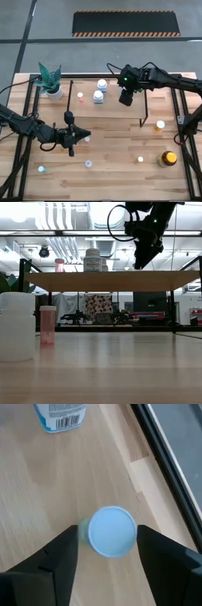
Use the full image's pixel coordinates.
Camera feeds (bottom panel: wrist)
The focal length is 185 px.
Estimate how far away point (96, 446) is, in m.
0.169
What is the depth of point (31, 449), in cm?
15.6
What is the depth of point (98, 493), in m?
0.164
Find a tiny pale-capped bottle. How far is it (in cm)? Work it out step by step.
Location: (112, 530)
Opposite edges: (94, 549), (126, 510)
Size in pixels = sqrt((126 - 94)**2 + (549 - 510)**2) = 50 px
Actual size ~ 2.8 cm
Distance = focal length * actual size / size in pixels = 185 * 2.8 / 50 = 10.4 cm
